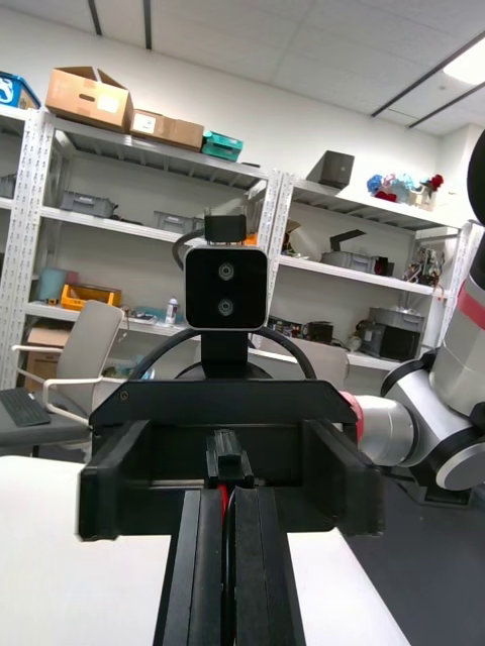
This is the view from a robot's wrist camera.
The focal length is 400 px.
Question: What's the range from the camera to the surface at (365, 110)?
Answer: 292.9 cm

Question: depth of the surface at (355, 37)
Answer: 224.4 cm

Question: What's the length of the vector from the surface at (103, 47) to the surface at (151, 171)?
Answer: 82.3 cm

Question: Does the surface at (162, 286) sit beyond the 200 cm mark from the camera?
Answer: yes

